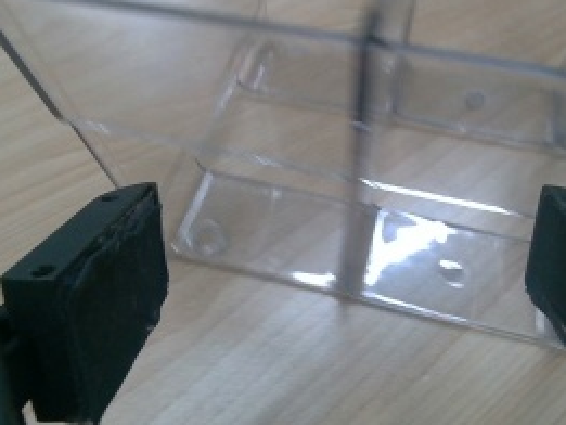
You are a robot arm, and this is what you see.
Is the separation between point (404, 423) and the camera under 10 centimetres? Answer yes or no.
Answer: No
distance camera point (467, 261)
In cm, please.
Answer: About 18.8 centimetres
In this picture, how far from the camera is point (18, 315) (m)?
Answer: About 0.071 metres
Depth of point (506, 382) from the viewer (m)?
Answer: About 0.162 metres
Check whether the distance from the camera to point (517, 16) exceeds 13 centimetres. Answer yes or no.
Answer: Yes
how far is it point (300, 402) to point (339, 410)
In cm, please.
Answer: About 1.4 centimetres
